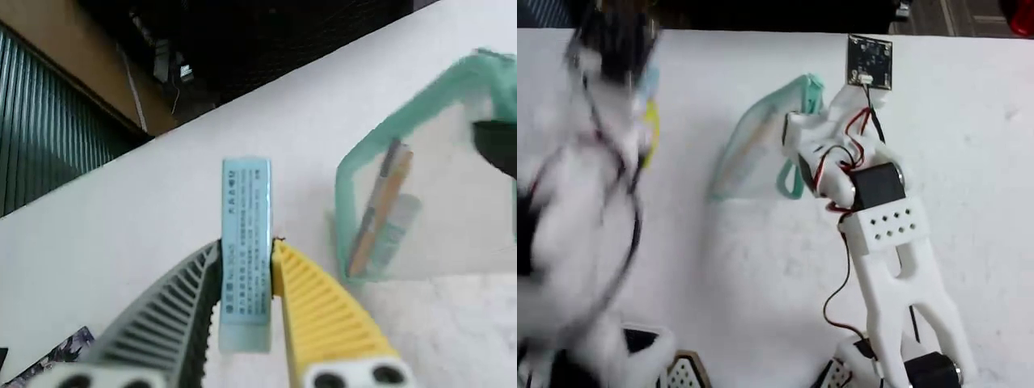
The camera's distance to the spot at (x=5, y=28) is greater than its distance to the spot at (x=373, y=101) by 333mm.
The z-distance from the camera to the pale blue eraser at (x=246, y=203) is 132mm.
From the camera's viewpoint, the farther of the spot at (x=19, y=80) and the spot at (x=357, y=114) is the spot at (x=19, y=80).
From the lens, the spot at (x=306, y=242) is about 413mm away.
